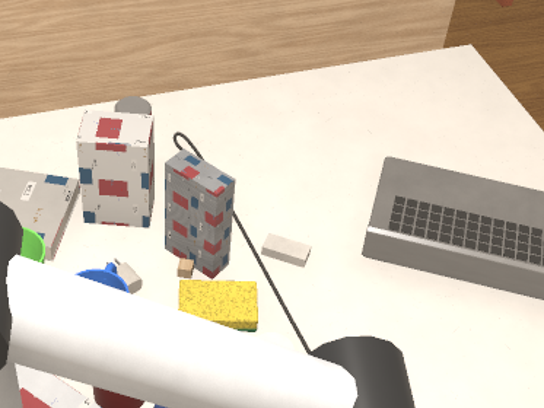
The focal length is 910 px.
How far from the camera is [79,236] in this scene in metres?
1.297

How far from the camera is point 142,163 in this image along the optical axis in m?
1.228

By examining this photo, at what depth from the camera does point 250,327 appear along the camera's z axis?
3.922ft

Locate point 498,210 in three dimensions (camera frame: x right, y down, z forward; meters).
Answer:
(0.346, 0.010, 1.390)

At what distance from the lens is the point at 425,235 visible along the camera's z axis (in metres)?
1.340

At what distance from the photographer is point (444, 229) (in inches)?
53.16

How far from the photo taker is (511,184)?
143.4cm

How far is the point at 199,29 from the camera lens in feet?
5.244

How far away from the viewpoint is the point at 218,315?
1.186 meters

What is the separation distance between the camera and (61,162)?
1.401 metres
